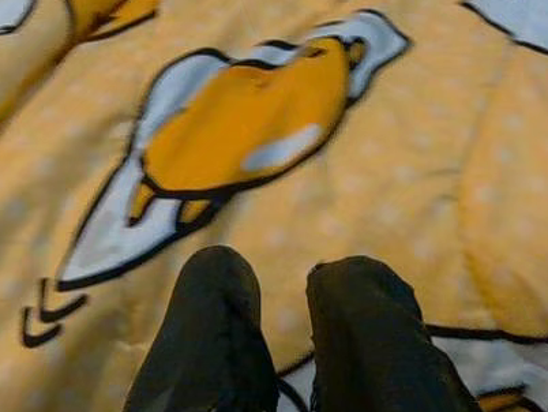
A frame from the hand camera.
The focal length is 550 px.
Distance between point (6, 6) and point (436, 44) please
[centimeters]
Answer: Just about 29.0 cm.
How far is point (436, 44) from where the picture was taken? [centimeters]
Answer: About 37.7 cm from the camera.
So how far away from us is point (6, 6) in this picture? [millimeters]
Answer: About 368 mm from the camera.
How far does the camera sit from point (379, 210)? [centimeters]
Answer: Looks like 27.6 cm.
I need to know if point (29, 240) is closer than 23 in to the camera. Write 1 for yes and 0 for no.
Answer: 1
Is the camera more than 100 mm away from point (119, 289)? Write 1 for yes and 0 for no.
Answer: 1
